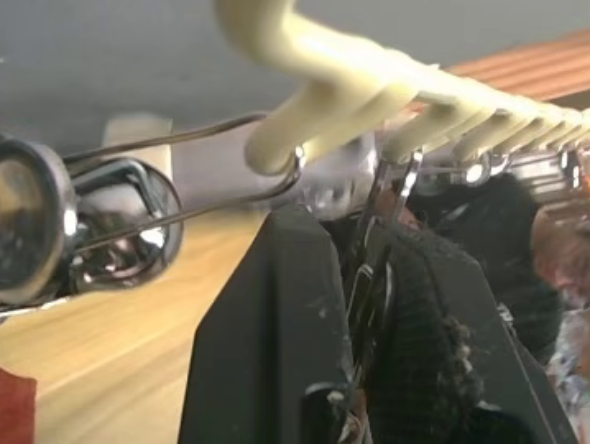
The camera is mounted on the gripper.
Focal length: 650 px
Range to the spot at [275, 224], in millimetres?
Depth: 82mm.
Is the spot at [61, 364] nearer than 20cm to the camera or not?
no
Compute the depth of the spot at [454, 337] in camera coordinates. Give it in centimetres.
Estimated at 6.8cm.
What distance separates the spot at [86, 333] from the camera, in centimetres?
The camera is 40.0cm from the spot at [86, 333].
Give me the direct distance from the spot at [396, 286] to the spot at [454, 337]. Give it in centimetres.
Estimated: 1.3cm.
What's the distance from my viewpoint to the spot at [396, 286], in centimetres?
About 8.0cm from the camera.
